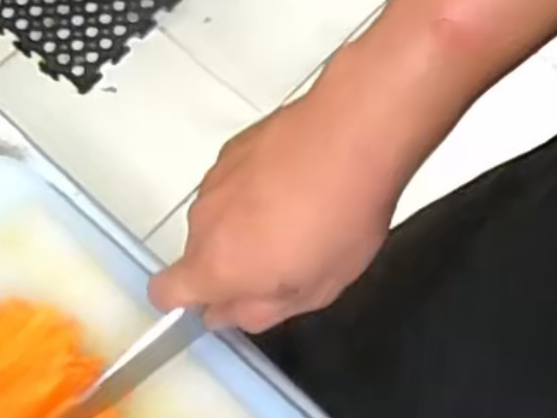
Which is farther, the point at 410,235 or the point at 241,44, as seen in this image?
the point at 241,44

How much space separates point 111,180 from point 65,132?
13.2cm

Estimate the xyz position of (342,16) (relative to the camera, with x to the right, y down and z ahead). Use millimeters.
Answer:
(108, -331, 1566)

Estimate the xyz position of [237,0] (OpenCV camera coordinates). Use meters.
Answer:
(-0.074, -0.366, 1.591)

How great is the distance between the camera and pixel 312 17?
1566mm

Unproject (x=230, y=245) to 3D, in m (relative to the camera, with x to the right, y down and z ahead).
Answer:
(-0.022, 0.017, 0.399)

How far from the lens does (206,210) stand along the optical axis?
41.2 cm

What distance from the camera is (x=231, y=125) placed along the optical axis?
144.8 cm

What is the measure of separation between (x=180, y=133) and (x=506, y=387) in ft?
3.811

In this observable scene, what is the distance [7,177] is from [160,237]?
86.2cm

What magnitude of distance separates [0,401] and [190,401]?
0.099 metres

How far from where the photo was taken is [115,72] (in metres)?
1.554

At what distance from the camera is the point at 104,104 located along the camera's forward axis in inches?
60.07

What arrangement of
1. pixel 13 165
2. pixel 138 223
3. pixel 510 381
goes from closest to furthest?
pixel 510 381 → pixel 13 165 → pixel 138 223

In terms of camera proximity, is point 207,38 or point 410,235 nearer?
point 410,235

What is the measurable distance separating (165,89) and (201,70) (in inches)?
2.84

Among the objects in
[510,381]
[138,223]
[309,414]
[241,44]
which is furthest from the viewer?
[241,44]

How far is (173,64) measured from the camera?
5.108 feet

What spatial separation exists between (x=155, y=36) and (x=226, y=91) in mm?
186

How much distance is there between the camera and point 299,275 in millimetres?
393

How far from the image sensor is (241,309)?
423mm

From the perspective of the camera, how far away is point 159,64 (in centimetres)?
156.2
